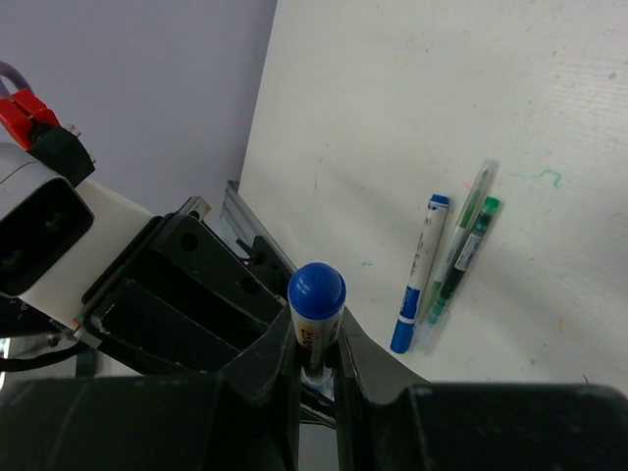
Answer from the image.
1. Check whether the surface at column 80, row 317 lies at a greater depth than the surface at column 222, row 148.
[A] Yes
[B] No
[B]
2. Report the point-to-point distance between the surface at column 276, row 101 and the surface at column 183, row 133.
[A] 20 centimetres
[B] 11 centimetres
[A]
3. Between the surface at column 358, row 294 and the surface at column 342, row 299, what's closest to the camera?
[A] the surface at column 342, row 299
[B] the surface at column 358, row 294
[A]
